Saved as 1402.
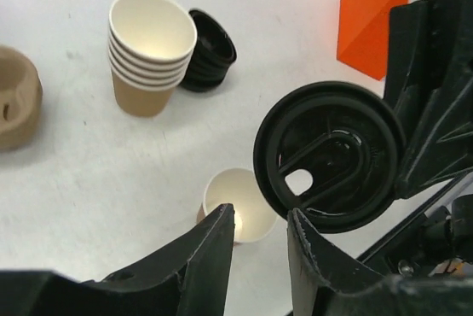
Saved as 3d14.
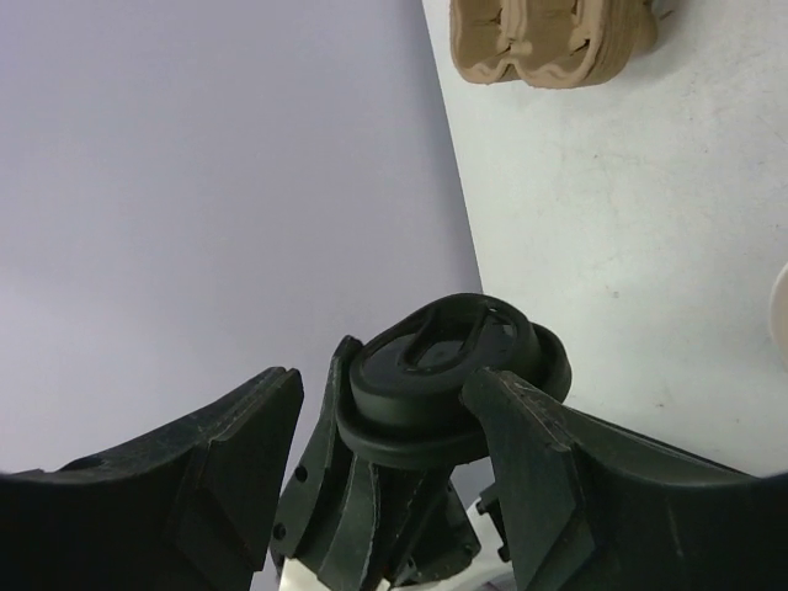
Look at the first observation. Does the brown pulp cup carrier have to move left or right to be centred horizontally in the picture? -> Right.
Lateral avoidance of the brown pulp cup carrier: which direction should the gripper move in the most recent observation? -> Left.
